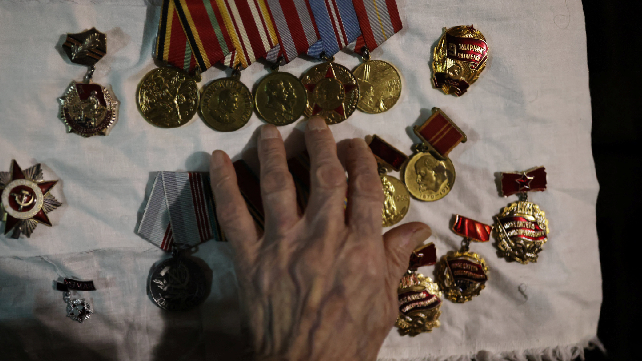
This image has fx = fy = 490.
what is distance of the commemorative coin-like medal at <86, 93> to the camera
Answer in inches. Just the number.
10.9

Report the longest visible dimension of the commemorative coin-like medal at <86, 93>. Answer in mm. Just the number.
59

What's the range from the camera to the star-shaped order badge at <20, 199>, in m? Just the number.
0.277

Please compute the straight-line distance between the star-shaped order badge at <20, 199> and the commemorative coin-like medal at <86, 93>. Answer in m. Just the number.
0.070

